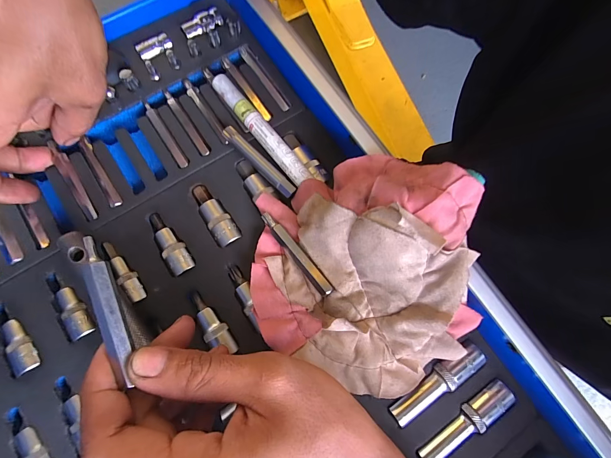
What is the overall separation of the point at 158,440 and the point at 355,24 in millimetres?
919

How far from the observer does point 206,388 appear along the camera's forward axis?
0.145 metres

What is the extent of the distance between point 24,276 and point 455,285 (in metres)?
0.298

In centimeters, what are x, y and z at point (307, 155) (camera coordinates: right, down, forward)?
(0.2, -6.1, 25.3)

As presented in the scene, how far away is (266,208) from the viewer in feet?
0.763

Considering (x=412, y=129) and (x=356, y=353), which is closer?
(x=356, y=353)

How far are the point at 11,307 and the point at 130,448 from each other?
0.568 feet

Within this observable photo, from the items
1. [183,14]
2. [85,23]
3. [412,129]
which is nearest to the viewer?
[85,23]

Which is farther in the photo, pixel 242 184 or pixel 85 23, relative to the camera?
pixel 242 184

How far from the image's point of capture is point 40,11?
0.518 ft

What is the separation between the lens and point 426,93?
95.4cm

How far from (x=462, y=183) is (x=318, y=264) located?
0.104m

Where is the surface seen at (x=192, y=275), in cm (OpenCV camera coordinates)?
(-8.4, 3.4, 22.7)

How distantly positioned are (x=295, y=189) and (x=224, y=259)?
3.00 inches

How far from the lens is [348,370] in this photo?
0.209 m

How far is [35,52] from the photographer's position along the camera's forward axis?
0.164 meters

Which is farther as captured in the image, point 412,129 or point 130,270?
point 412,129

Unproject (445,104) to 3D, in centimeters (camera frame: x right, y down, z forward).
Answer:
(43.2, -38.3, 94.2)

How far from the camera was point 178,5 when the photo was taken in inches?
10.87

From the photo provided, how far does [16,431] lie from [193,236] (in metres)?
0.166

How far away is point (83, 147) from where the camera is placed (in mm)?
245

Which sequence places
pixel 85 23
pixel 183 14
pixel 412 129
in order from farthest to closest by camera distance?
1. pixel 412 129
2. pixel 183 14
3. pixel 85 23

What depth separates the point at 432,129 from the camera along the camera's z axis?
3.071 feet
